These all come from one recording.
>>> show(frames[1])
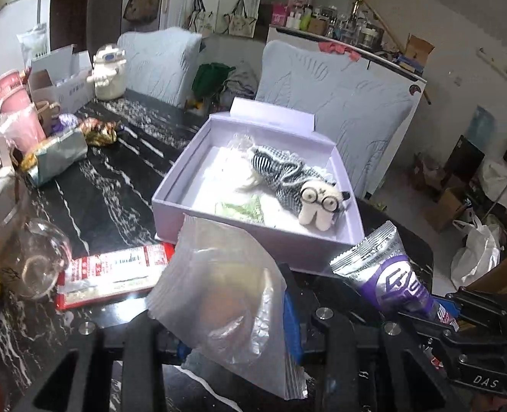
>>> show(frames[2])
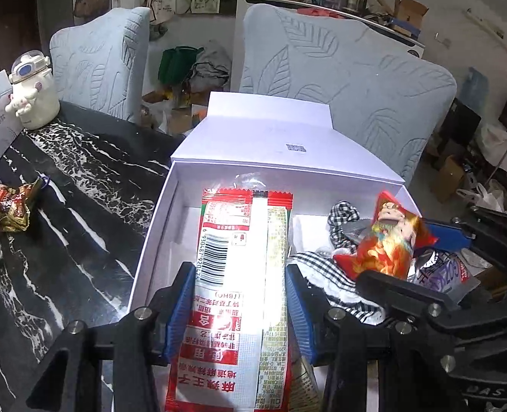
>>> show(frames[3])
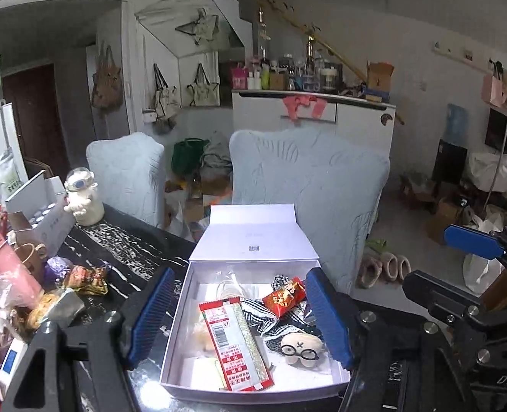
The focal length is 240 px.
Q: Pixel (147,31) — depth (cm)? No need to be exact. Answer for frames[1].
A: Roughly 157 cm from the viewpoint.
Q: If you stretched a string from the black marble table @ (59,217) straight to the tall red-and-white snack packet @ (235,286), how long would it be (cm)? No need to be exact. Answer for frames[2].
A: ~22 cm
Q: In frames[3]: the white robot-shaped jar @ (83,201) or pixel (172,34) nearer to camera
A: Going with the white robot-shaped jar @ (83,201).
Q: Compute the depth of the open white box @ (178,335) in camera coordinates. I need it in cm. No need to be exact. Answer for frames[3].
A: Approximately 28 cm.
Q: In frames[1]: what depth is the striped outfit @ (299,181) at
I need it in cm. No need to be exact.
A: I'd say 28 cm.
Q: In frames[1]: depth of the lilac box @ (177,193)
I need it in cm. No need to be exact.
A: Roughly 28 cm.
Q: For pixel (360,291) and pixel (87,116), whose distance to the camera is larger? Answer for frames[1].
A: Pixel (87,116), it's more distant.
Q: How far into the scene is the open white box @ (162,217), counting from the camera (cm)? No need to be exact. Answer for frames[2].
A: Its depth is about 16 cm.
